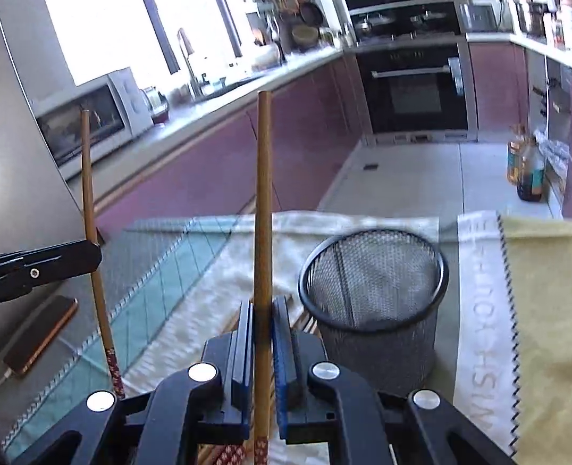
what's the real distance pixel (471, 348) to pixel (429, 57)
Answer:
about 2.21 m
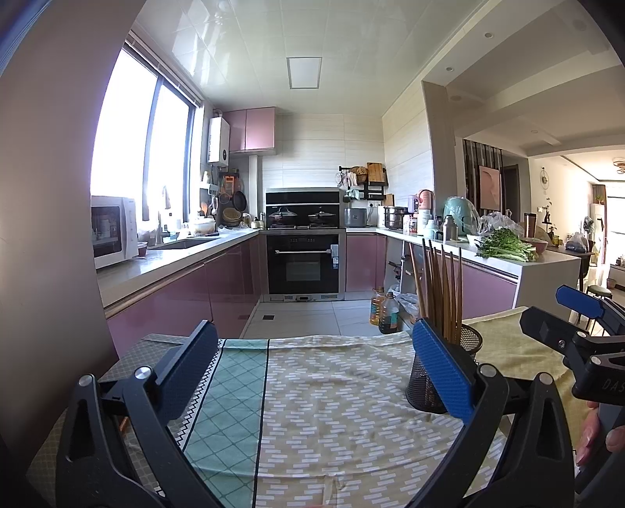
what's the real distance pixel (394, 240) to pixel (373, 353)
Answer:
about 1.82 m
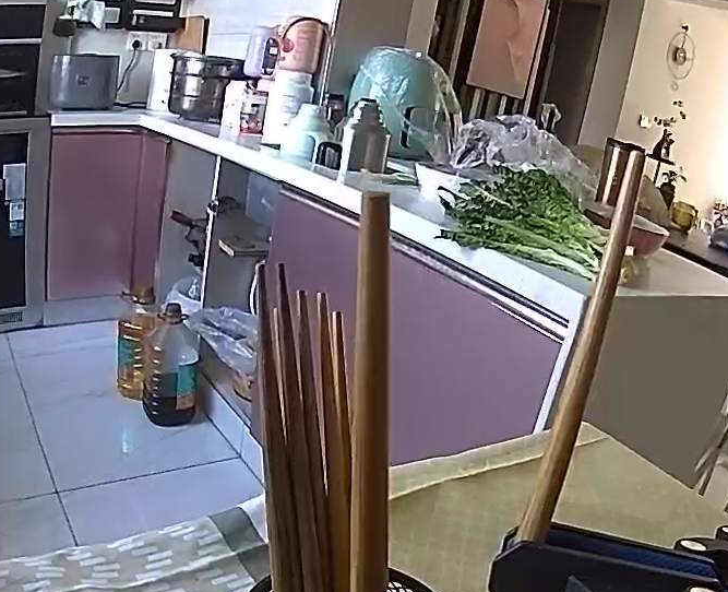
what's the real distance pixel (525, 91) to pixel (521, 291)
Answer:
about 3.33 m
